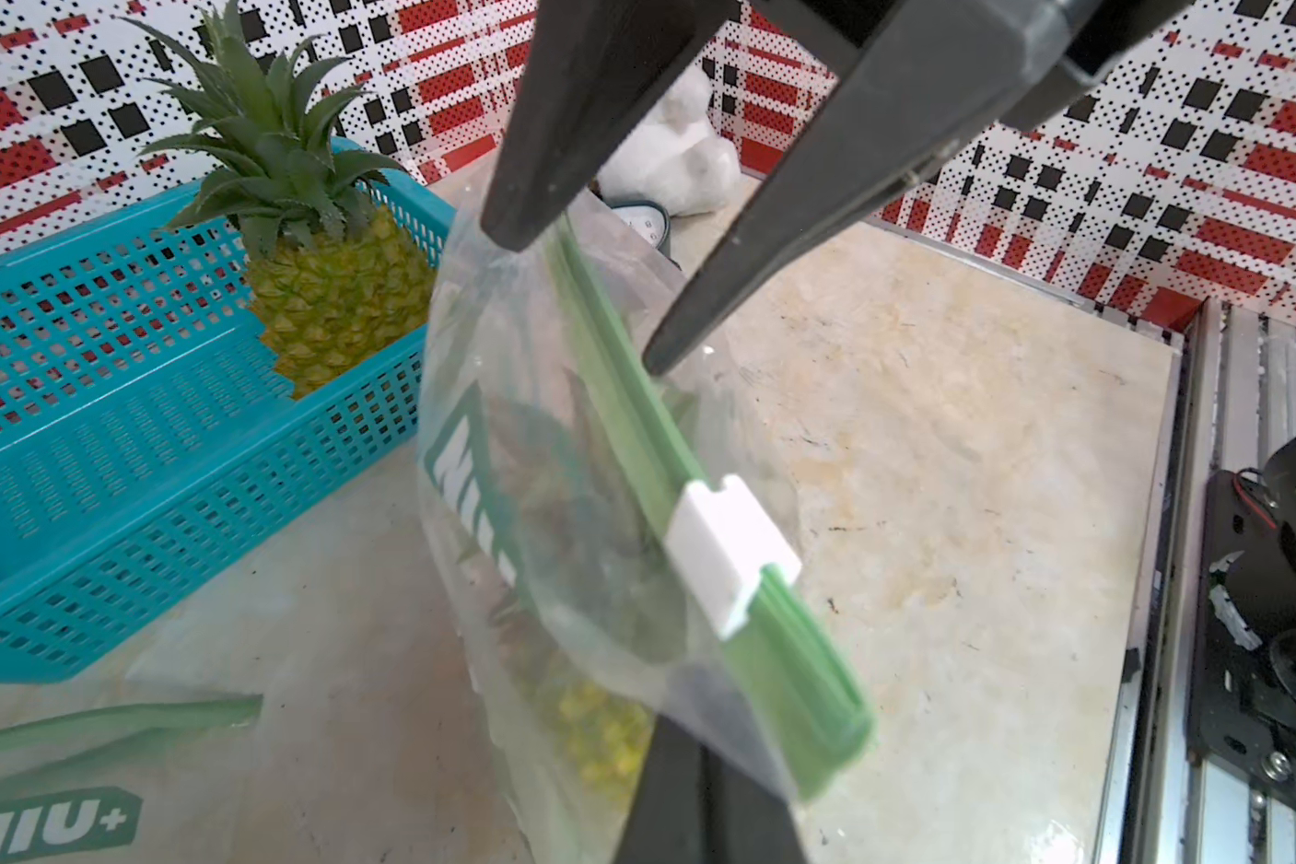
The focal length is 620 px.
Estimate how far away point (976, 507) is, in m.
0.43
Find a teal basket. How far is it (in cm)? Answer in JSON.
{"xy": [64, 441], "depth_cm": 43.8}
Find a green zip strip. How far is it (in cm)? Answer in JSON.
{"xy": [783, 660], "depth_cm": 7.3}
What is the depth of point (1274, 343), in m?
0.55
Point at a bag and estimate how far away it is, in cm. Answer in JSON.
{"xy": [83, 806], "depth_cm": 27.1}
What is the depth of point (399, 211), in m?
0.49
